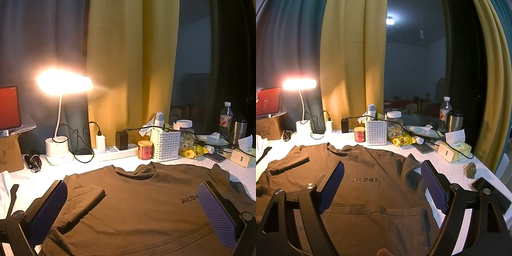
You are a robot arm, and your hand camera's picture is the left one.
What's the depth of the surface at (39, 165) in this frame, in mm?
451 mm

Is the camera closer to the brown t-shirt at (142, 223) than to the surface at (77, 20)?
yes

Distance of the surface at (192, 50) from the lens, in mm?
938 mm

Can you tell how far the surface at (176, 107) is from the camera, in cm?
94.4 cm

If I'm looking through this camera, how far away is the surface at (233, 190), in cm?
33.2 cm

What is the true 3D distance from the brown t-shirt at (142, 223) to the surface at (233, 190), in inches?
10.6 in

